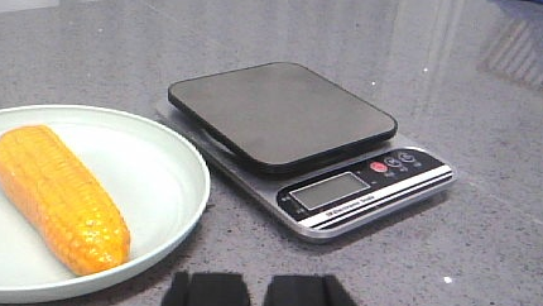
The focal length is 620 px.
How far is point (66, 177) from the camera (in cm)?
35.8
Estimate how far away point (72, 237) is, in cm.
33.1
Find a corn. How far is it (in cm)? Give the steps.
Location: (57, 192)
Endpoints: (32, 223), (92, 174)
Size in pixels = sqrt((92 - 32)**2 + (223 - 174)**2) = 77 px
Real size ~ 4.3 cm
Depth = focal length * real size / size in pixels = 620 * 4.3 / 77 = 34.6 cm
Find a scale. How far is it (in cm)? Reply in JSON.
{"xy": [298, 142], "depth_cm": 43.2}
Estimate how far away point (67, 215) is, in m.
0.338
